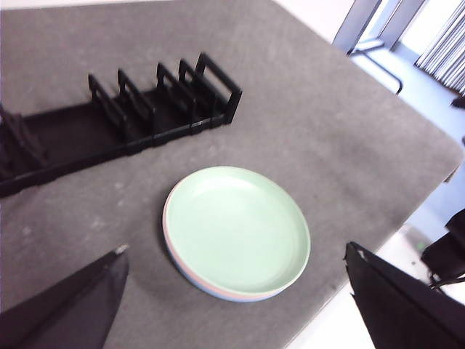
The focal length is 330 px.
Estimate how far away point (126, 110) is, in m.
0.560
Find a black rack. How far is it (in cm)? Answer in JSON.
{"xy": [46, 145], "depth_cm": 47.3}
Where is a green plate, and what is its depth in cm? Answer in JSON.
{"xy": [237, 236], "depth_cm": 47.2}
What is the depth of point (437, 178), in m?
0.730
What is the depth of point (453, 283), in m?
0.536
